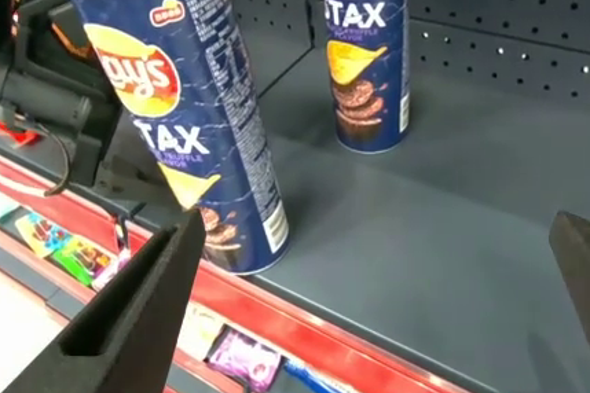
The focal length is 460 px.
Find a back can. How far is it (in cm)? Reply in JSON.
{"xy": [164, 35], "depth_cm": 18.0}
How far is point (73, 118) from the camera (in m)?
0.301
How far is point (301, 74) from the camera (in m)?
0.477
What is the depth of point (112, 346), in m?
0.077
